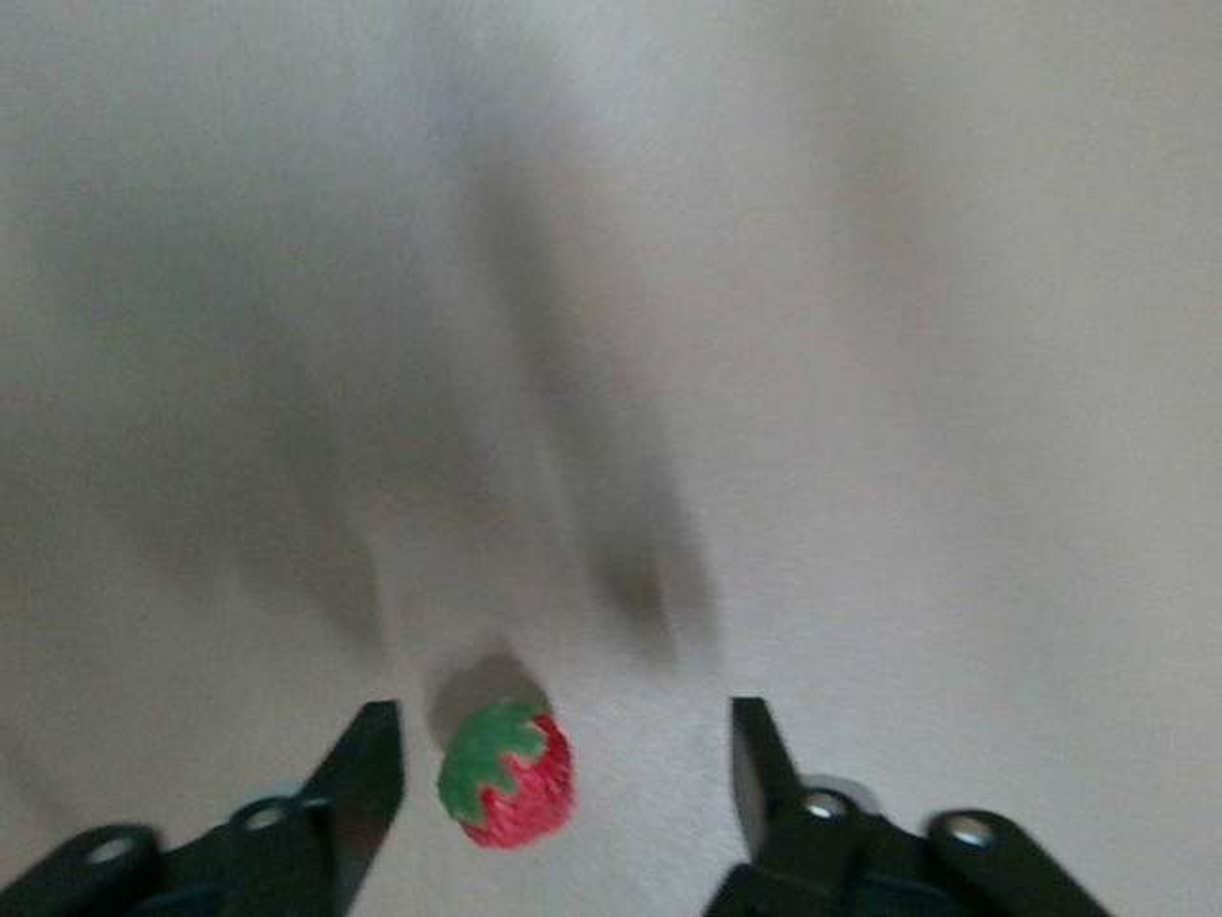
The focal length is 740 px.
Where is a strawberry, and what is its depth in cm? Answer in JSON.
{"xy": [506, 768], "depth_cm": 16.8}
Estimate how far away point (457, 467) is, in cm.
19.0
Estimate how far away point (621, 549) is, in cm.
19.2
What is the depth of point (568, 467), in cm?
19.3
